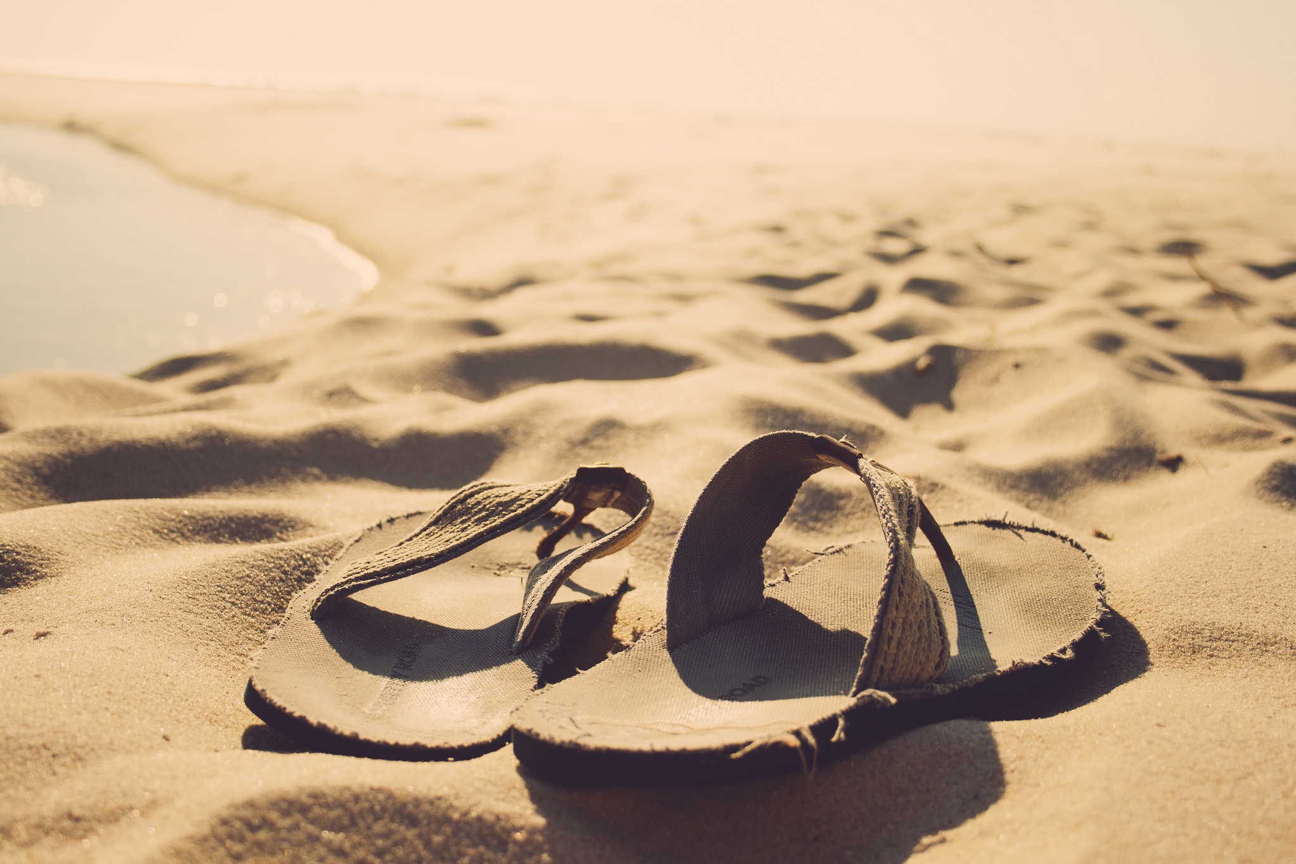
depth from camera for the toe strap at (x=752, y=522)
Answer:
434 millimetres.
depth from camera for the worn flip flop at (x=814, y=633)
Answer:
398 millimetres.
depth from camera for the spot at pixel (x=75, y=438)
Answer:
569 millimetres.
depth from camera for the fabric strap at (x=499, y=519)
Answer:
444 millimetres.
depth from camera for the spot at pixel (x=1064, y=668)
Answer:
375 millimetres.
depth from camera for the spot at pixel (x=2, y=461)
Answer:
537 millimetres.
